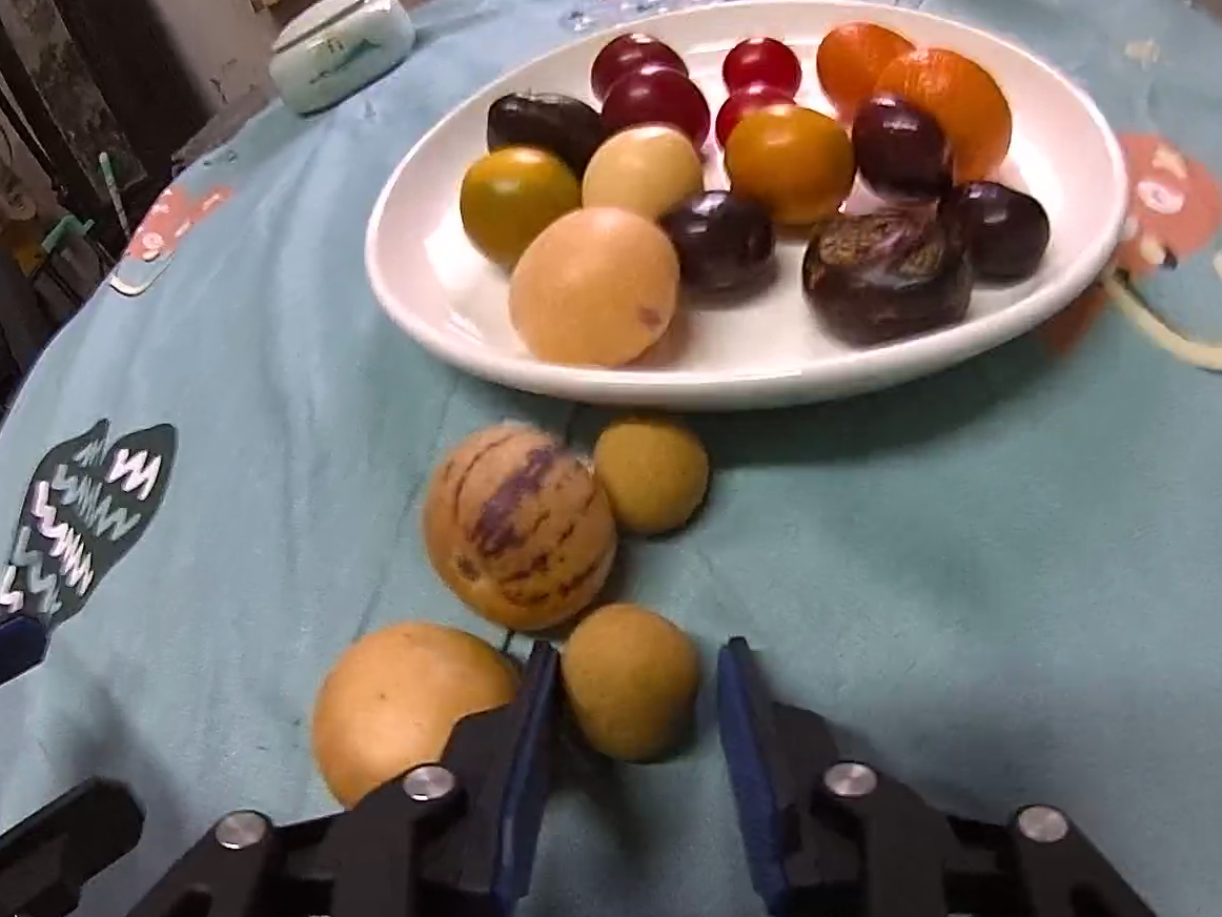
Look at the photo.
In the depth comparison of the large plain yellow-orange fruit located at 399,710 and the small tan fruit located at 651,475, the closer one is the large plain yellow-orange fruit.
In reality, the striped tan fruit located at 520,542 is 4.0 cm wide.
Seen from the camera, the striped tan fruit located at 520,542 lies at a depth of 11.5 cm.
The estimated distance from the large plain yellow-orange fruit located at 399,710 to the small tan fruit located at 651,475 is 6.8 cm.
